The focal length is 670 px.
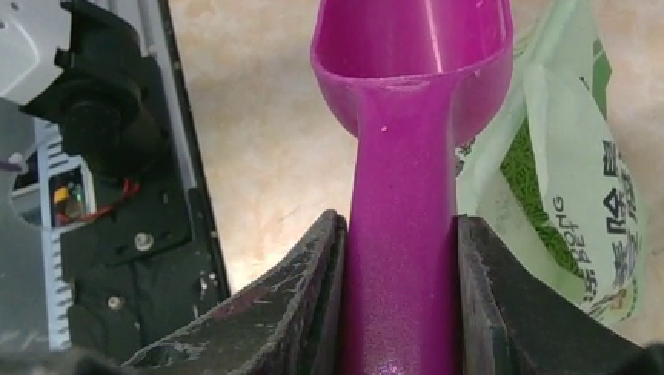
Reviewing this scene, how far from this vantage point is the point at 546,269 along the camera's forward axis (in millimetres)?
396

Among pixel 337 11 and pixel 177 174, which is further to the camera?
pixel 177 174

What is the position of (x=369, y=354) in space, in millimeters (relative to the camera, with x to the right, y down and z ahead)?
(7, 30, 121)

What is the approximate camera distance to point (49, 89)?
465mm

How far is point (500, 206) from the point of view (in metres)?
0.391

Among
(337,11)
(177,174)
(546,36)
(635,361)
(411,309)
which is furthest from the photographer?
(177,174)

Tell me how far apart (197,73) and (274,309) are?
0.569 m

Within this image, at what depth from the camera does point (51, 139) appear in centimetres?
62.9

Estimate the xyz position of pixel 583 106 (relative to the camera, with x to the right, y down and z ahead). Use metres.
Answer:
(0.122, -0.039, 0.308)

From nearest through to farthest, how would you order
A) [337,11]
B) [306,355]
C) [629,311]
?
[306,355] → [337,11] → [629,311]

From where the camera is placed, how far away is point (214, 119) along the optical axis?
608 mm

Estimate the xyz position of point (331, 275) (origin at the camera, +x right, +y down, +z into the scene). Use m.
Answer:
(0.000, 0.015, 0.114)

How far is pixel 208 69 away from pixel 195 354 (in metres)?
0.580

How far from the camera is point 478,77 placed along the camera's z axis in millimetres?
167

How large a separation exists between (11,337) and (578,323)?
1.776ft

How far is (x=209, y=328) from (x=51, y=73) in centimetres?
41.2

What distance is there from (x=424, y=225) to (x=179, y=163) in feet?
1.559

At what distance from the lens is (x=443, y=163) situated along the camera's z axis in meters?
0.148

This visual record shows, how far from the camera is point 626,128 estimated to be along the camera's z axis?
1.706 ft

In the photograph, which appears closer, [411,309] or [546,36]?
[411,309]

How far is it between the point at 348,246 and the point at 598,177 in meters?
0.214

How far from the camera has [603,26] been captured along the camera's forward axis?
570 millimetres

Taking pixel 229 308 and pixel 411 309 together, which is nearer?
pixel 229 308
